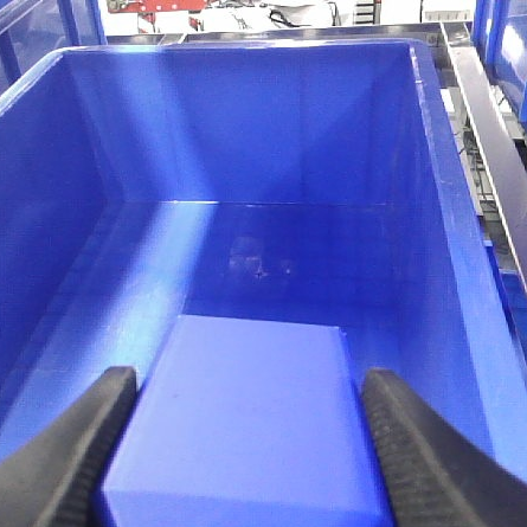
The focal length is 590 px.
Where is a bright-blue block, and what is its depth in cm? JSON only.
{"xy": [243, 467], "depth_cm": 8.7}
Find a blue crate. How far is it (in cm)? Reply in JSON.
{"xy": [119, 200], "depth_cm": 66.6}
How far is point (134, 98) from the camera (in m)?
0.591
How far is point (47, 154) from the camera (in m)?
0.540
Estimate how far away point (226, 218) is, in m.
0.633
